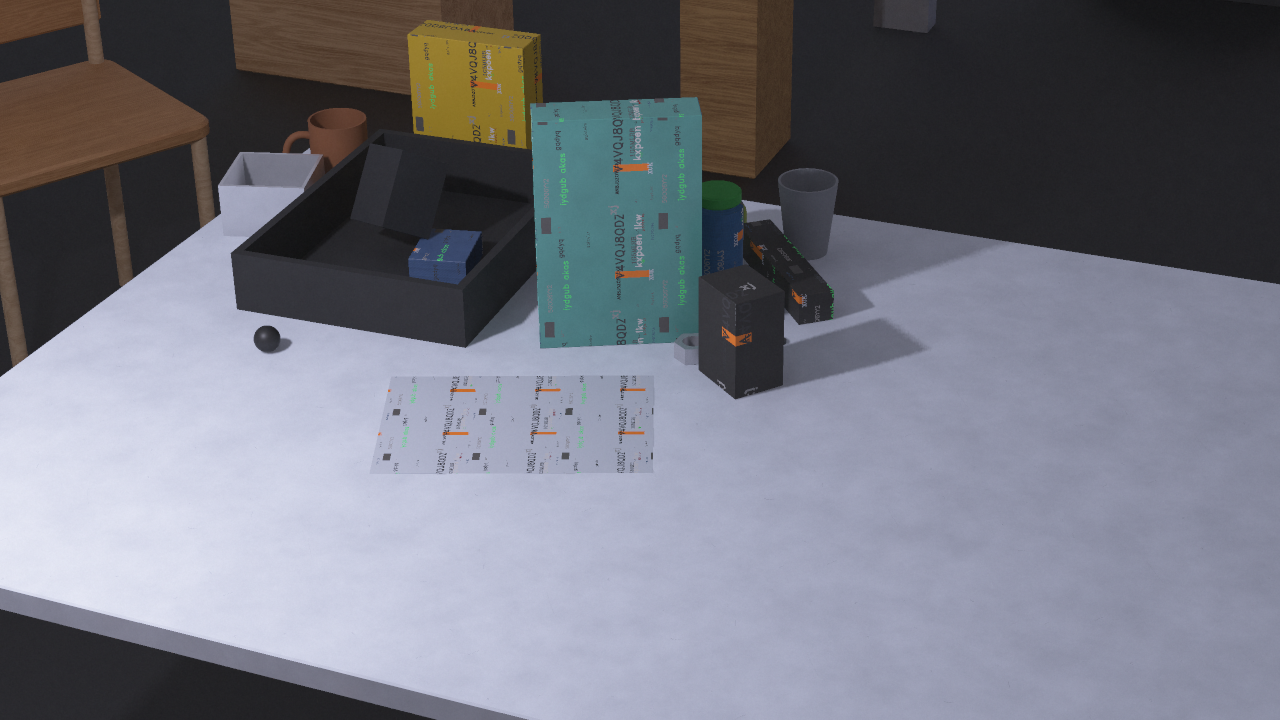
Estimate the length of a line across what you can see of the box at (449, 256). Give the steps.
True size ≈ 8.4 cm
Opposite edges: (411, 254), (480, 258)
Size in the image = √((480 − 411)² + (258 − 254)²) = 69 px
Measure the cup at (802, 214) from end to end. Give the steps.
True size ≈ 10.6 cm
Opposite edges: (797, 249), (810, 168)
Size in the image = √((810 − 797)² + (249 − 168)²) = 82 px
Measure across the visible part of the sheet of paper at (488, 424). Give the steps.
True size ≈ 29.6 cm
Opposite edges: (380, 425), (652, 424)
Size in the image = √((652 − 380)² + (425 − 424)²) = 272 px
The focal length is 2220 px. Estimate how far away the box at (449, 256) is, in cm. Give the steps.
Distance from the camera = focal length × true size ÷ size in the image = 2220 × 8.4 ÷ 69 = 270.3 cm
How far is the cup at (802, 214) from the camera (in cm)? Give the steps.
Distance from the camera = focal length × true size ÷ size in the image = 2220 × 10.6 ÷ 82 = 287.0 cm
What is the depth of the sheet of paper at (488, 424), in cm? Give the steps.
Distance from the camera = focal length × true size ÷ size in the image = 2220 × 29.6 ÷ 272 = 241.6 cm
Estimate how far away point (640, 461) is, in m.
2.346
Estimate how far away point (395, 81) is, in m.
5.180
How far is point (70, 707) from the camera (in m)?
3.158
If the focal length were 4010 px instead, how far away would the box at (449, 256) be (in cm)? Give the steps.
Distance from the camera = focal length × true size ÷ size in the image = 4010 × 8.4 ÷ 69 = 488.2 cm
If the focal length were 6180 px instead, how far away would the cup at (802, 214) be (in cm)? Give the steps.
Distance from the camera = focal length × true size ÷ size in the image = 6180 × 10.6 ÷ 82 = 798.9 cm
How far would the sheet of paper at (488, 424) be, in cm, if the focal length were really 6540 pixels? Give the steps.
Distance from the camera = focal length × true size ÷ size in the image = 6540 × 29.6 ÷ 272 = 711.7 cm
